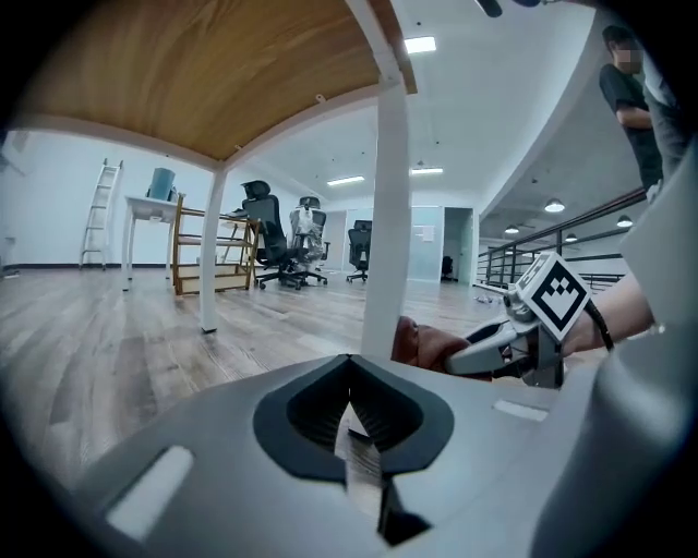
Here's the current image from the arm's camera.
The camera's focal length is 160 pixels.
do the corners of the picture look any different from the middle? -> yes, the corners are dark and blacked out, like a round fisheye view.
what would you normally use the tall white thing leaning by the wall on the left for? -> it's a ladder, so it's for climbing up to reach high places.
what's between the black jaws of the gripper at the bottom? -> it seems to be holding a thin, shiny metallic piece that looks like a blade.
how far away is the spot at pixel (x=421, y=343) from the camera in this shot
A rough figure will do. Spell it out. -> two hundred two millimetres
